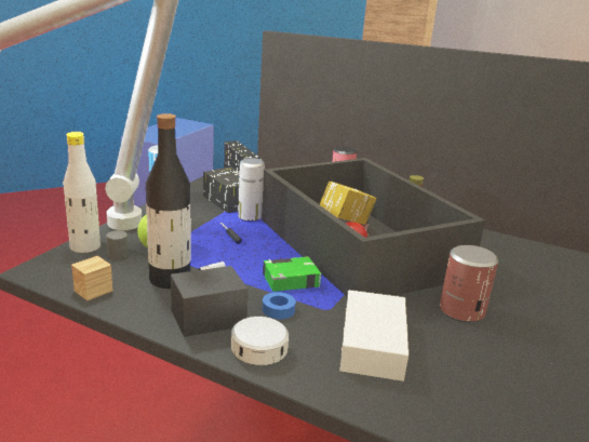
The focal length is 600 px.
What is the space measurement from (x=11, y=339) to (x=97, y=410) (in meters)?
0.571

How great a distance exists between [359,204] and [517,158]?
0.550 meters

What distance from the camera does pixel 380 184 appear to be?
135.6 centimetres

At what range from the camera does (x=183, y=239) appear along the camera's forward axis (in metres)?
1.020

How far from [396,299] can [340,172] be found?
473mm

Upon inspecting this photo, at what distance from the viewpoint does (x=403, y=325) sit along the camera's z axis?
2.989 feet

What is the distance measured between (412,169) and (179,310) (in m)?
0.936

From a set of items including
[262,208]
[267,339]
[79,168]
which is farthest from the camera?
[262,208]

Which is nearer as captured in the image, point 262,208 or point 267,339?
point 267,339

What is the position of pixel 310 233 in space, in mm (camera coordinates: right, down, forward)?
(30, 25, 1151)

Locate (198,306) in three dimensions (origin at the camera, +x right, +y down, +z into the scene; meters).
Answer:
(-0.147, 0.131, 0.903)

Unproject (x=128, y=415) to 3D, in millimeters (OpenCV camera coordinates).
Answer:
(-550, 645, 1922)

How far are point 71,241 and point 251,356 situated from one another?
49.7 cm

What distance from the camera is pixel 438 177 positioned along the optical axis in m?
1.638

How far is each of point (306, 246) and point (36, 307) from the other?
68.41 inches

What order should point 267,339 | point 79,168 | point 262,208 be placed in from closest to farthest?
1. point 267,339
2. point 79,168
3. point 262,208

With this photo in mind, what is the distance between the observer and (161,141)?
960 mm

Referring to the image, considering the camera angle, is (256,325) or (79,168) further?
(79,168)

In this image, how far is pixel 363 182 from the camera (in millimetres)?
1414

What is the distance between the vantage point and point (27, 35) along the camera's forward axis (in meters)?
1.061

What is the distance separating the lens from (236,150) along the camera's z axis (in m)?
1.504

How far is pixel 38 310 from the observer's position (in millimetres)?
2437
